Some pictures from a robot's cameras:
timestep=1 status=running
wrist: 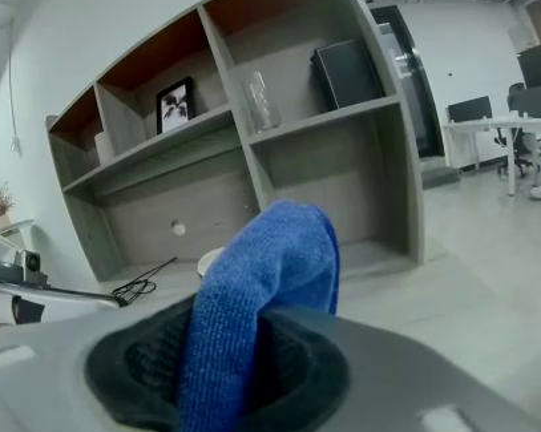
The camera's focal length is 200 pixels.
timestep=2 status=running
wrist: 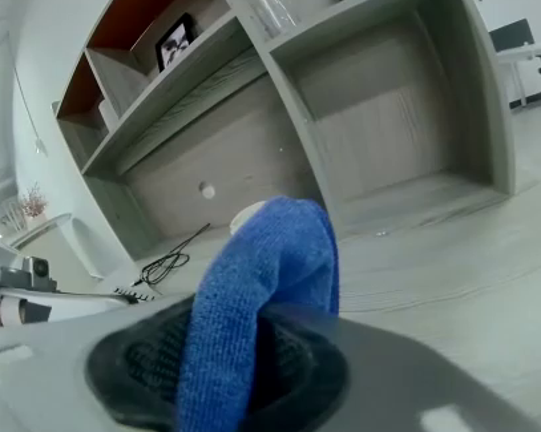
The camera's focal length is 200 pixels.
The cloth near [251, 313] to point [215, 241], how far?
16.2 in
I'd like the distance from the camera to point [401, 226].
10.5 in
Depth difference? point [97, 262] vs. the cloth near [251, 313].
47.4 in
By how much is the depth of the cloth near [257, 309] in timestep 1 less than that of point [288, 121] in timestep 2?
10.9 in
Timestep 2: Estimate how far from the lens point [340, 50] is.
10.8 in
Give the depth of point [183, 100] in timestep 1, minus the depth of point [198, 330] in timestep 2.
12.8 in
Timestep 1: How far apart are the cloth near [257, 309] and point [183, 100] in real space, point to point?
19.1 in
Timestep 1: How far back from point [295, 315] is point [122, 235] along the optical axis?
20.2 in
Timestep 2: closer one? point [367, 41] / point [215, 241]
Point [367, 41]
